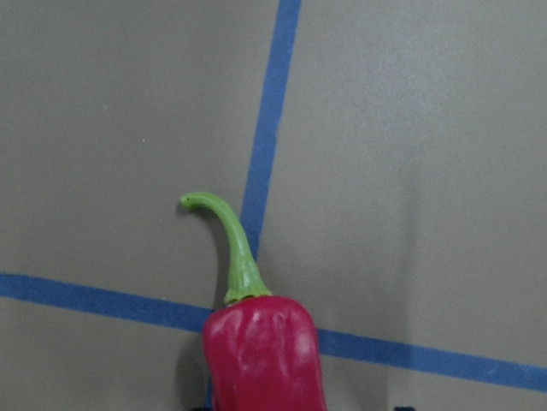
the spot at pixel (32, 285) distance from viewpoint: 15.8 centimeters
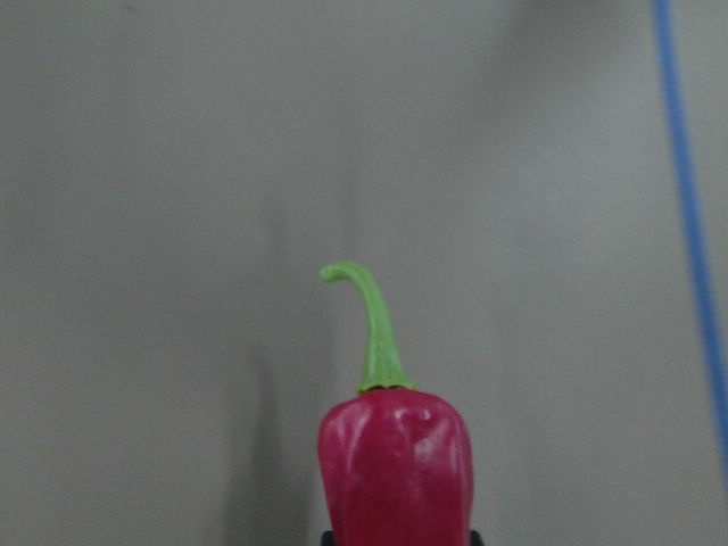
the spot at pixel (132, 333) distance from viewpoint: 23.4 centimeters
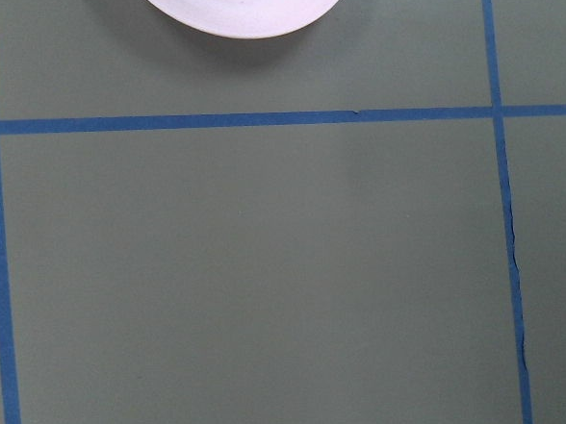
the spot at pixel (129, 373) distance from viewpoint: 31.8 centimeters
